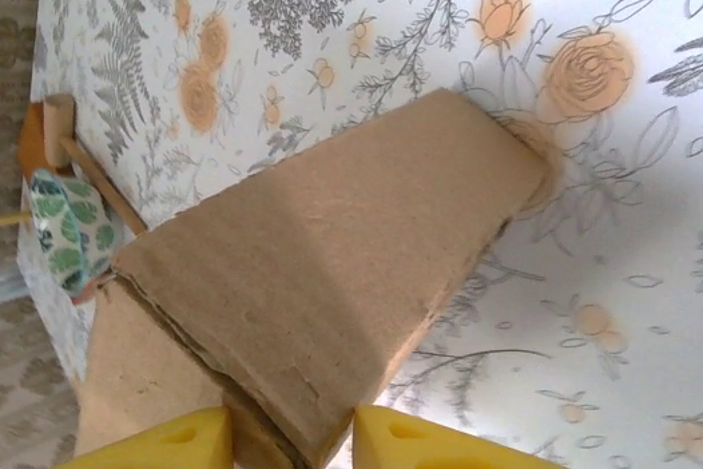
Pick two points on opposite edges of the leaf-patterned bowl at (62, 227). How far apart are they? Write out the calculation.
Real size ≈ 10.0 cm
Edge pixels: (53, 174), (93, 278)
Size in the image = √((93 - 53)² + (278 - 174)²) = 111 px
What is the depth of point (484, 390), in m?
0.237
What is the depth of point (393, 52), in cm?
23.0
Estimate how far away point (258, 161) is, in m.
0.321
